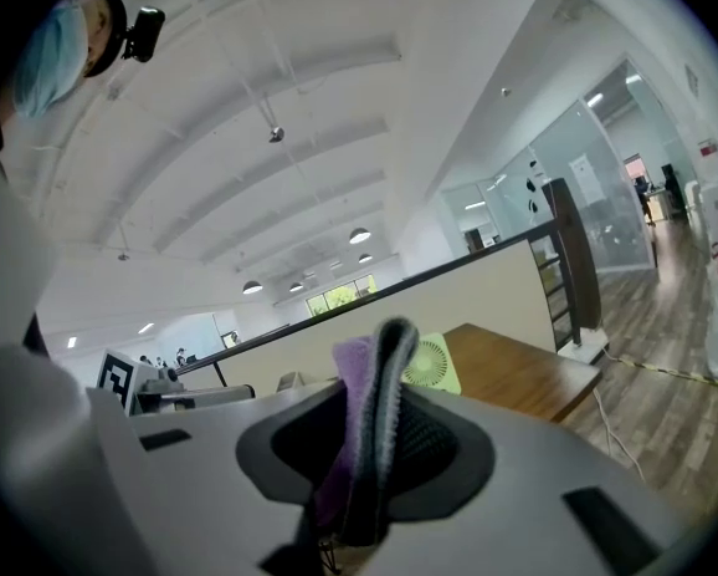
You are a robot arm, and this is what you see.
What's the distance to the cloth located at (x=363, y=393) from the camera position? A rough figure will do. Tell me briefly. Answer: Along the camera's viewing axis, the cloth located at (x=363, y=393) is 8 centimeters out.
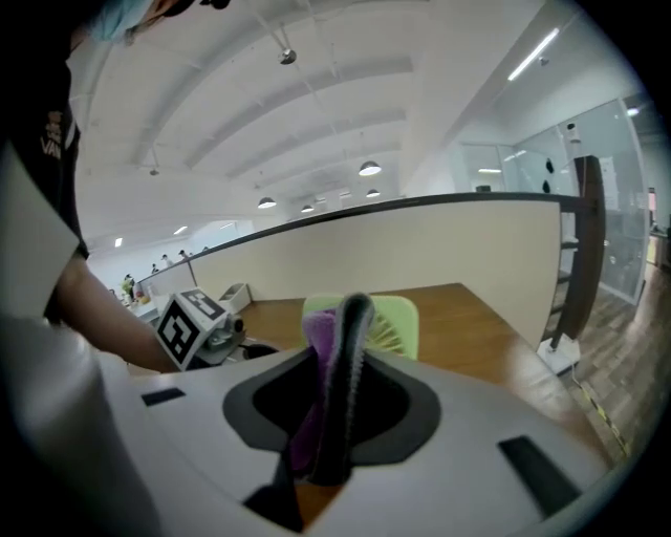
What's the distance to the fan located at (x=395, y=321) from the camera position? A rough figure will do. Tell me briefly. Answer: Along the camera's viewing axis, the fan located at (x=395, y=321) is 14 centimeters out.
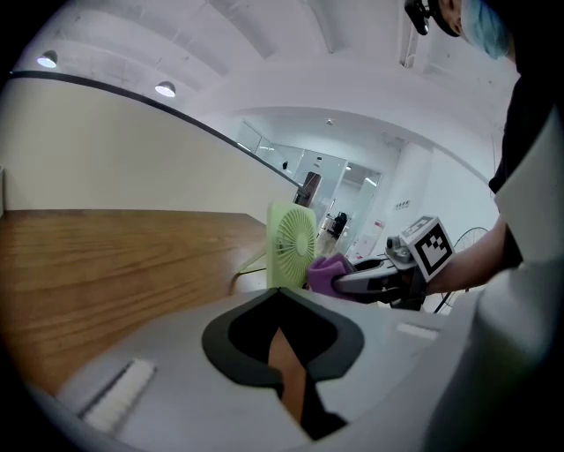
What's the distance to the fan located at (x=290, y=246) from the camera position? A rough figure will do. Tell me briefly. Answer: Along the camera's viewing axis, the fan located at (x=290, y=246) is 19 centimeters out.
